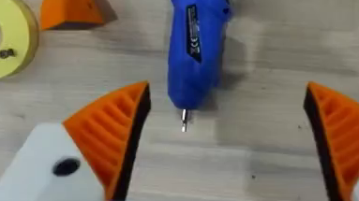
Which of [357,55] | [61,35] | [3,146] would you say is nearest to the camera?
[357,55]

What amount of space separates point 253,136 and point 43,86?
0.740 ft

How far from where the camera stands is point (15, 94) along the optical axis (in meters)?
0.381

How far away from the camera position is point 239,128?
0.361 m

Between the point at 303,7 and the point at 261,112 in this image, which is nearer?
the point at 303,7

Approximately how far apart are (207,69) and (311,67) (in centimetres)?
11.3

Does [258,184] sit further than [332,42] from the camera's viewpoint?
Yes

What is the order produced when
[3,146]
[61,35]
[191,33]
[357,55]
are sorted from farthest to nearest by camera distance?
[3,146]
[61,35]
[357,55]
[191,33]

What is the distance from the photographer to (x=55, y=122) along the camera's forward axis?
0.382m

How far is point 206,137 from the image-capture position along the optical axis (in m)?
0.367

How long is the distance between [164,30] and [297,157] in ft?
0.636

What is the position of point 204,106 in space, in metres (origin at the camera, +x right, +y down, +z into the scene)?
(0.027, 0.006, 0.360)

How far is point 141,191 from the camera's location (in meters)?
0.389

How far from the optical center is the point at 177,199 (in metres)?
0.386

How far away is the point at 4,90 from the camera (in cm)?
38.1

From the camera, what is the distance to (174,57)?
0.313 meters

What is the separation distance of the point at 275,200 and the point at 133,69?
20.7cm

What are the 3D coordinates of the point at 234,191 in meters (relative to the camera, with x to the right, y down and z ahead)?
(0.061, 0.098, 0.376)

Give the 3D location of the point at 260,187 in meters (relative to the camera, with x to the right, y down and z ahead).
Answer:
(0.087, 0.094, 0.372)

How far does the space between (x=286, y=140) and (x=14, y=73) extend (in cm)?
28.8

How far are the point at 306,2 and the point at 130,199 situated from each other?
28.1cm

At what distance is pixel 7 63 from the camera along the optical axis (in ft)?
1.174
